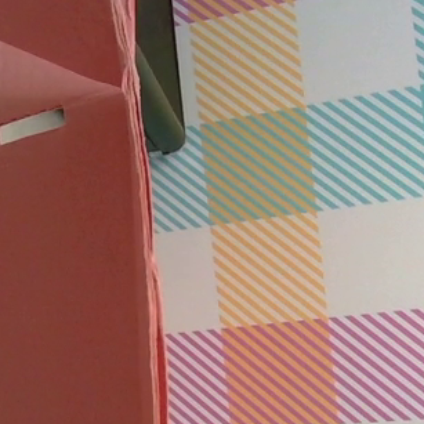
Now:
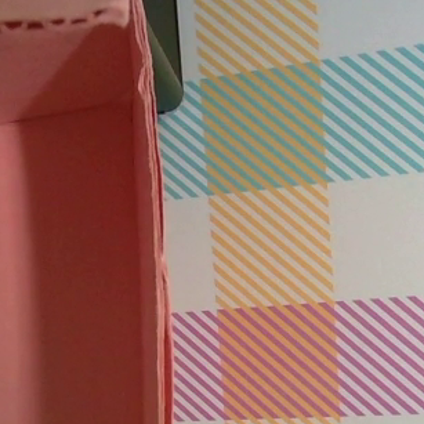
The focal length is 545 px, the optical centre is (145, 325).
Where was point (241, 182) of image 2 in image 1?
[239, 213]
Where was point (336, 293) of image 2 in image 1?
[329, 310]
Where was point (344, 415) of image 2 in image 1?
[342, 423]
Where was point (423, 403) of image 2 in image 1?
[414, 410]
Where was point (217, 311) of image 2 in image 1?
[221, 329]
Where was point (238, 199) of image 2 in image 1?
[237, 228]
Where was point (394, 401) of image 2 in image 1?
[388, 408]
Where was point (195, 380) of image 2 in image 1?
[203, 394]
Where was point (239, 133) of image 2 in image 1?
[236, 170]
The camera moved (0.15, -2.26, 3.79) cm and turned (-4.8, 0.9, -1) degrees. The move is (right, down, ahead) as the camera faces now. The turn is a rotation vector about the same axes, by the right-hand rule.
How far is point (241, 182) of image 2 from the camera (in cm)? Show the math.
In image 1: (239, 213)
Lens distortion: small
Without the rotation = (239, 213) rotated by (4.8, -0.9, 1) degrees = (234, 166)
Disparity in y = 166 - 182 = -16 px
Pixels from centre = 166 - 325 = -159 px
Depth = (focal length × move down - pixels from centre × move ahead) / disparity = (545 × (-2.26) - (-159) × 3.79) / (-16) = (-1231.7 - (-602.61)) / (-16) = -629.09 / (-16) = 39.3 cm
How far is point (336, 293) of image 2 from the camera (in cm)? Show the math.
In image 1: (329, 310)
Lens distortion: small
Without the rotation = (329, 310) rotated by (4.8, -0.9, 1) degrees = (321, 267)
Disparity in y = 267 - 293 = -26 px
Pixels from centre = 267 - 325 = -58 px
Depth = (focal length × move down - pixels from centre × move ahead) / disparity = (545 × (-2.26) - (-58) × 3.79) / (-26) = (-1231.7 - (-219.82)) / (-26) = -1011.88 / (-26) = 38.9 cm
